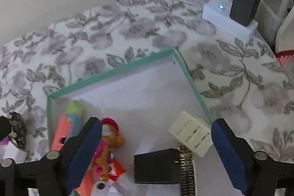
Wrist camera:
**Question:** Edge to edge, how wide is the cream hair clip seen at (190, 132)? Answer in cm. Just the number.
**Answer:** 3.4

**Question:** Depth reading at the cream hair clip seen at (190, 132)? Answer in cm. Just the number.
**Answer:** 18.1

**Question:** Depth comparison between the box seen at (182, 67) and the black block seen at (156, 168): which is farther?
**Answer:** box

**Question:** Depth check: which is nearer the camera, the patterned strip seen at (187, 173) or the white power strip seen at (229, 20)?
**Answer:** patterned strip

